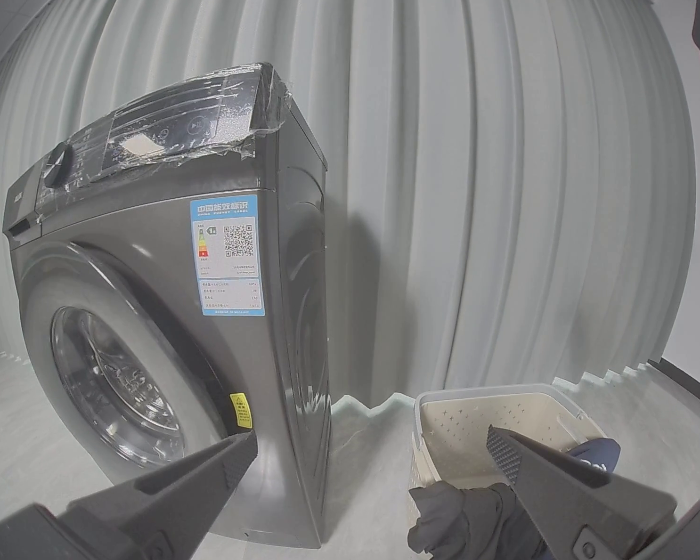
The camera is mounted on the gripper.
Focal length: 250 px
Q1. Report the depth value at point (349, 434). Tell me briefly.
A1. Point (349, 434) sits about 0.738 metres away.

Q2. Does the gap between the lens and point (577, 381) exceed 2 metres?
A2. No.

Q3. From where this photo was taken, how far away is point (348, 406)? Tell me briefly.
A3. Maybe 0.883 metres.

Q4. For this image, determine the depth of point (230, 364). Tell me briefly.
A4. Roughly 0.235 metres from the viewpoint.

Q5. Can you tell how much farther the camera is from point (518, 124) than from point (187, 322)? Tell me briefly.
A5. 0.407 metres, approximately.

Q6. I want to know how far point (483, 143) is from the camera. Tell me briefly.
A6. Approximately 0.700 metres.

